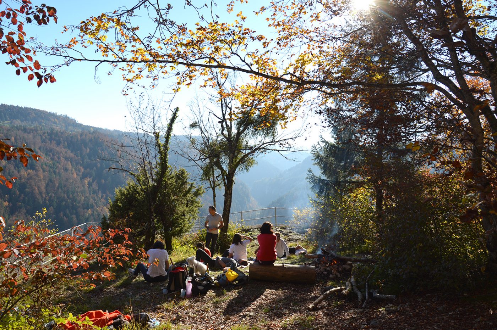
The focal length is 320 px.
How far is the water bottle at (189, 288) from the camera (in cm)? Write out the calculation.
Edge pixels: (189, 276), (188, 297)
True span ≈ 38.3 cm
Span in pixels = √((189 - 188)² + (297 - 276)²) = 21 px
Distance from the camera = focal length × true span / span in pixels = 320 × 38.3 / 21 = 583.6 cm
